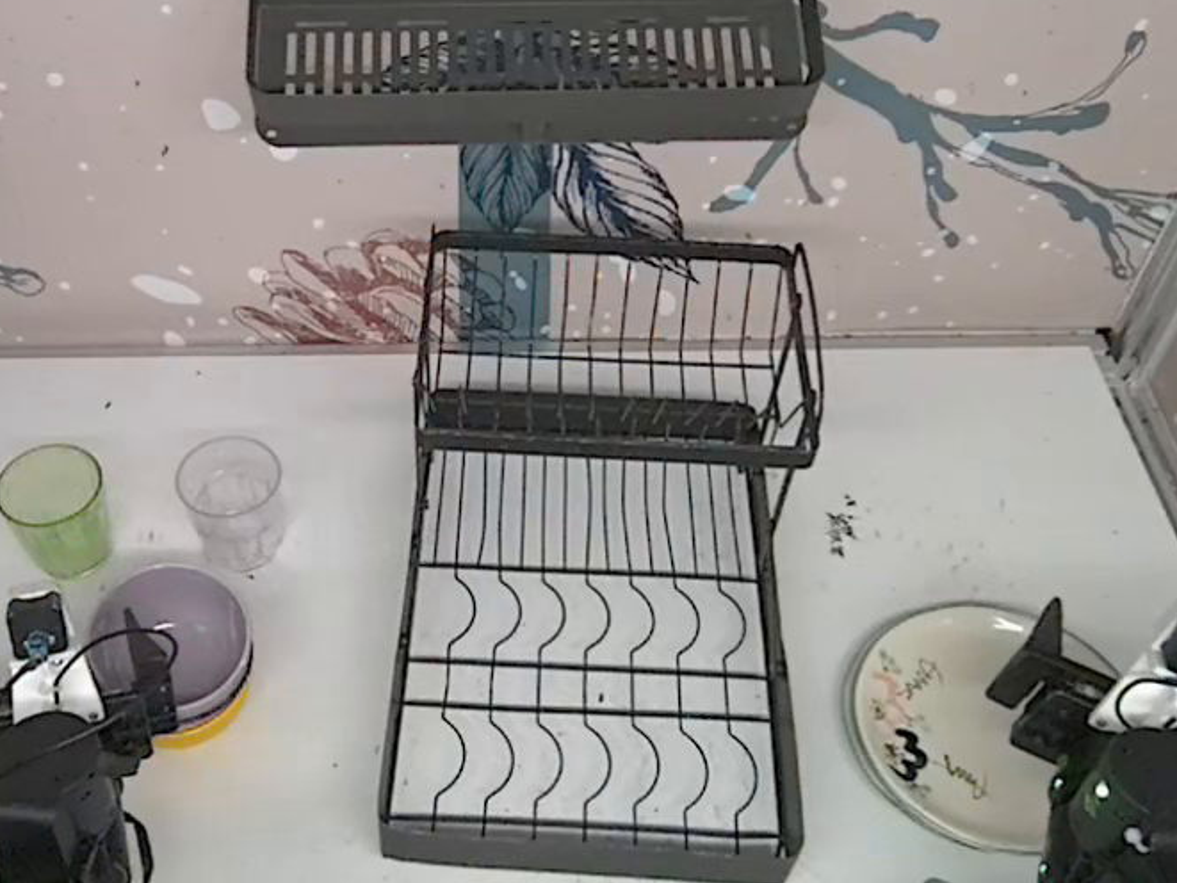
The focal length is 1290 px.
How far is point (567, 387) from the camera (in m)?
1.15
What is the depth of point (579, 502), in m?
1.09
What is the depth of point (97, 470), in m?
1.03
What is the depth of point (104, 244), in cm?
119.4
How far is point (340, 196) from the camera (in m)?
1.15
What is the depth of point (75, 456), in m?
1.04
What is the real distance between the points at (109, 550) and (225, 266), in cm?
29.7
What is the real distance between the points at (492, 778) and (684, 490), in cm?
30.8
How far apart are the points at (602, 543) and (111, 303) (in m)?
0.53
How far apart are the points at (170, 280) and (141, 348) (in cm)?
9.1
